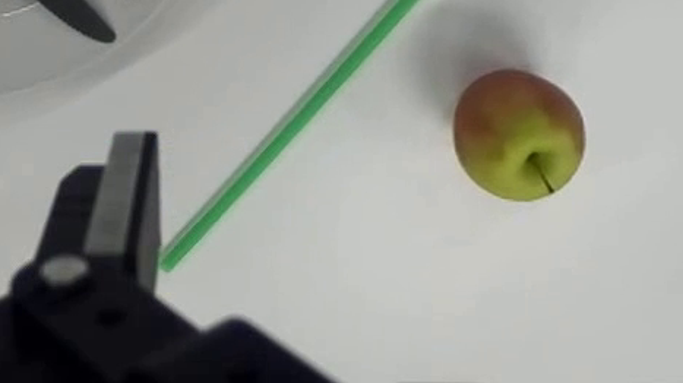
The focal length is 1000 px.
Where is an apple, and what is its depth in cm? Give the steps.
Position in the image: (514, 117)
Edges: (454, 135), (584, 135)
Size in the image = 584 - 454 = 130 px
Actual size: about 6.6 cm
Distance = focal length * actual size / size in the image = 1000 * 6.6 / 130 = 50.8 cm
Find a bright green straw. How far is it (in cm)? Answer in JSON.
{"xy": [402, 0], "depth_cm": 53.4}
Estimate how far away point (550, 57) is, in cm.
56.0
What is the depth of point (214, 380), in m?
0.089
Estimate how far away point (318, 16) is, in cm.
53.4
